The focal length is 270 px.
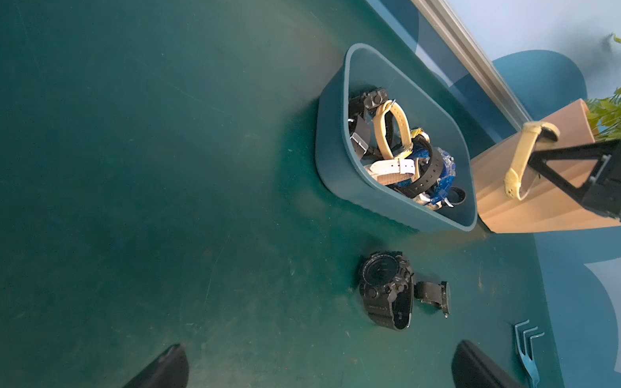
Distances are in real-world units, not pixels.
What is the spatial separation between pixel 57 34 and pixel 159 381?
0.219 m

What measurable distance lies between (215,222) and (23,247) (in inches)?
3.98

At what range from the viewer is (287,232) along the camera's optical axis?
0.244 m

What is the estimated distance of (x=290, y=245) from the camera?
243 millimetres

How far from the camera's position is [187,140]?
0.695 ft

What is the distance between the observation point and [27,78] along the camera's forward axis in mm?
167

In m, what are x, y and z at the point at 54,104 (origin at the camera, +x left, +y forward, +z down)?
(0.159, 0.171, -0.053)

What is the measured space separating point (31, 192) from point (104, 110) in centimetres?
6.2

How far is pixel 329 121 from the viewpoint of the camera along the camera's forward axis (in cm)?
26.3

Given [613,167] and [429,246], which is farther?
[429,246]

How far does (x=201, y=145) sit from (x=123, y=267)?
0.096m

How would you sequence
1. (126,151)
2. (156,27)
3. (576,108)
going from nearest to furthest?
(126,151) < (156,27) < (576,108)

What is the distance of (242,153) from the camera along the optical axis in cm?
23.6

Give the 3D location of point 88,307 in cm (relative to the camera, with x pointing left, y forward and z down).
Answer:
(12.7, 15.9, 6.1)

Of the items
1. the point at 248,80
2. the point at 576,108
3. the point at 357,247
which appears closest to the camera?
the point at 248,80

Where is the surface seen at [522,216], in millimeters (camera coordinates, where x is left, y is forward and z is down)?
(-362, 436, 35)

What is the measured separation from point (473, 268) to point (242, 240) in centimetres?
39.3

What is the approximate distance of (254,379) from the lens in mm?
200

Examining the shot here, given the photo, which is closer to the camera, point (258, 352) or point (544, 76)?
point (258, 352)

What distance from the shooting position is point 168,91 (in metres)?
0.212

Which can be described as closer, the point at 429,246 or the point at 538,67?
the point at 429,246

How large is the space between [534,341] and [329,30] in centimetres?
64.0

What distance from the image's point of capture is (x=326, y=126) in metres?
0.267
